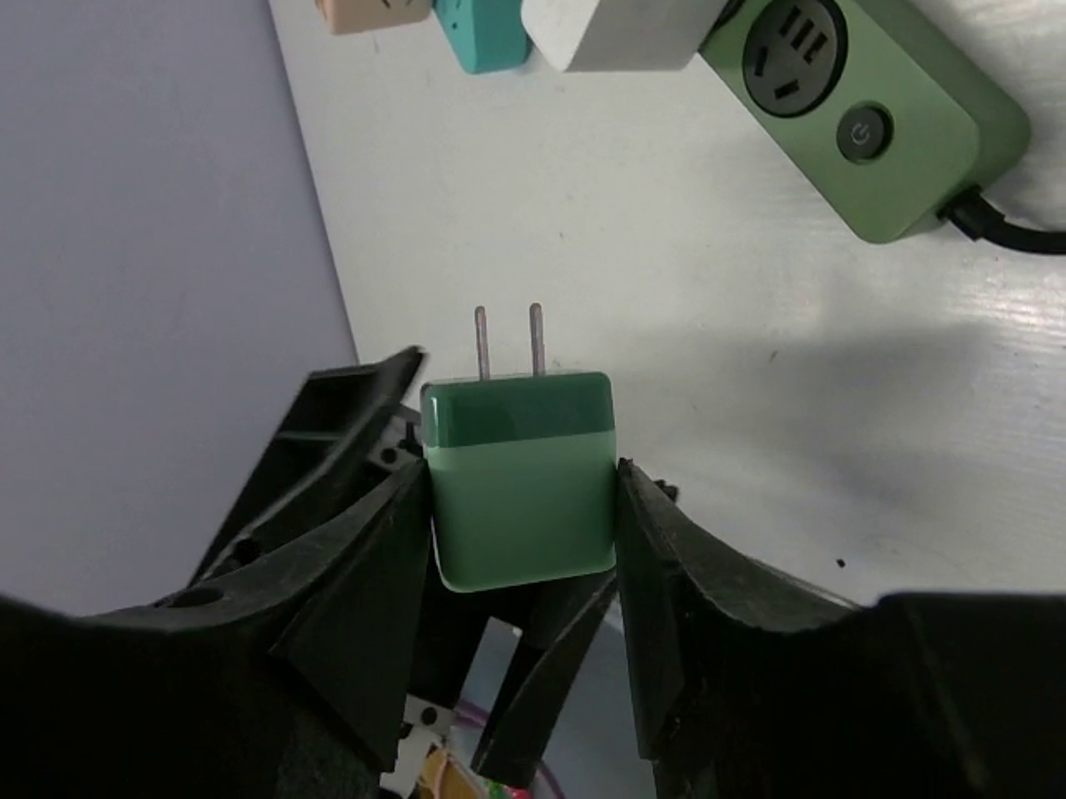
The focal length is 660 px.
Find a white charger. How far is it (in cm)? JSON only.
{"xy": [578, 34], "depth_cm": 19.7}
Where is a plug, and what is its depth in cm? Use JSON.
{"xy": [520, 448], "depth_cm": 13.6}
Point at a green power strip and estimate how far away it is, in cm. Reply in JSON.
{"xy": [890, 120], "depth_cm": 18.9}
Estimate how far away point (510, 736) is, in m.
0.222
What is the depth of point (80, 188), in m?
0.580
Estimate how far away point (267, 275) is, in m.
0.683
